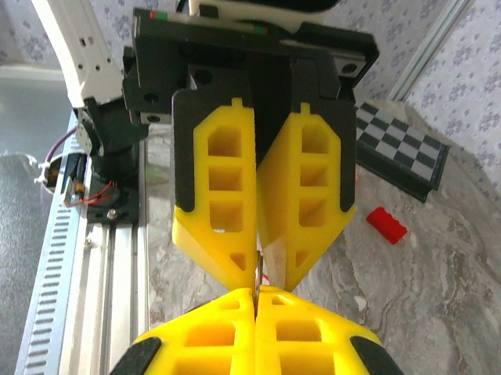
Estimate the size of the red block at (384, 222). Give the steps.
Real span ≈ 6.4 cm
Opposite edges: (372, 211), (401, 238)
Span in pixels = √((401 - 372)² + (238 - 211)²) = 40 px
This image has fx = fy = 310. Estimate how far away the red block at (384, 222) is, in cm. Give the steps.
Depth = focal length · real span / span in pixels = 310 · 6.4 / 40 = 49.6 cm
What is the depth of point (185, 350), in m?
0.060
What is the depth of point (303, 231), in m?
0.104
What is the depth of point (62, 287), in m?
0.372
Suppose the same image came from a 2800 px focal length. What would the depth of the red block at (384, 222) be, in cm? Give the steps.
Depth = focal length · real span / span in pixels = 2800 · 6.4 / 40 = 448.0 cm
